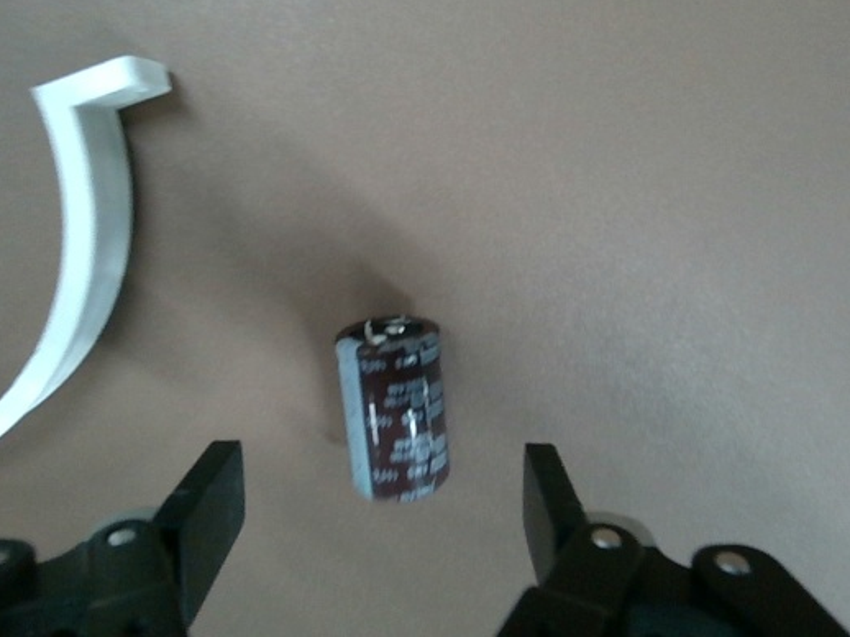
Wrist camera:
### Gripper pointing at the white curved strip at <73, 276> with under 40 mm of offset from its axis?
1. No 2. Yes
1

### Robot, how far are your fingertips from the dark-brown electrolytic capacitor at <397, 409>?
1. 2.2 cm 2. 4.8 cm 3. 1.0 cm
1

